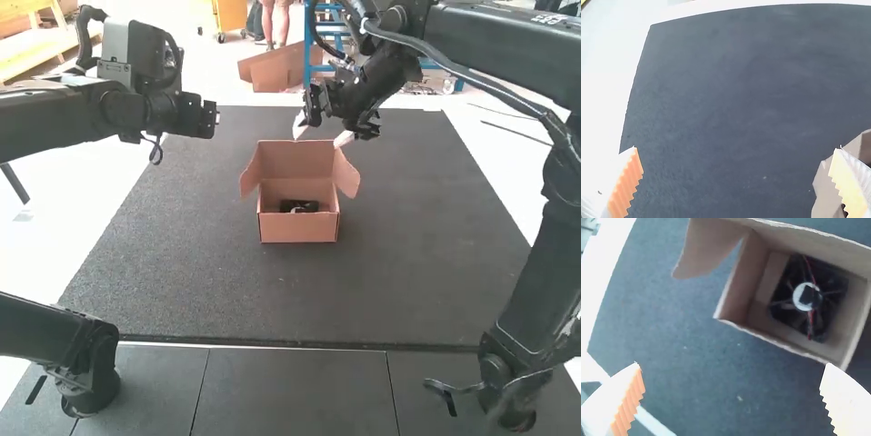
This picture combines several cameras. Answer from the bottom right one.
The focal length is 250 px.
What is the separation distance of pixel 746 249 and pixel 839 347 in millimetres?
186

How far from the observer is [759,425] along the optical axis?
36.4 cm

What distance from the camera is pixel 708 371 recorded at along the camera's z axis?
405mm

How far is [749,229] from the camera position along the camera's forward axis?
0.289 meters

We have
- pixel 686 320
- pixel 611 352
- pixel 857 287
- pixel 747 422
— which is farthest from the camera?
pixel 611 352

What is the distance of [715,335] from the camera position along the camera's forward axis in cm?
40.4

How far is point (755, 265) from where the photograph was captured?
34.0 cm

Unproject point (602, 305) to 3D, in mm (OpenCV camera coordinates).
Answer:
(-313, -67, 539)

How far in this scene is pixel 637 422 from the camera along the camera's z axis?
47.3 cm

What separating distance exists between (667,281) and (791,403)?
0.311 meters

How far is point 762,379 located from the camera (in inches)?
14.51

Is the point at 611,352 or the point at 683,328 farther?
the point at 611,352

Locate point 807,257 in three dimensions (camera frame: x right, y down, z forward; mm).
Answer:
(109, -105, 319)

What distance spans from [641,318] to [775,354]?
10.82 inches

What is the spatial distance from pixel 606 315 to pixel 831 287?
1.582 ft

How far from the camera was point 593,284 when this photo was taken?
566 millimetres

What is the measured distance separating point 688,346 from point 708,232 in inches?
8.96

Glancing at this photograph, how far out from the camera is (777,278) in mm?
365

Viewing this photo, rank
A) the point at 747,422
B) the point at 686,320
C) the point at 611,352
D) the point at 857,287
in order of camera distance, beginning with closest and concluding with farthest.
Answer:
the point at 857,287, the point at 747,422, the point at 686,320, the point at 611,352

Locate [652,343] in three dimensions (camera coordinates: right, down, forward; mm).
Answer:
(-146, 21, 458)

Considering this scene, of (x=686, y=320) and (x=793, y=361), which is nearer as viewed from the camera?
(x=793, y=361)

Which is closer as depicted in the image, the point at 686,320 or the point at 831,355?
the point at 831,355

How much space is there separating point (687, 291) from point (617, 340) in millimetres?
209
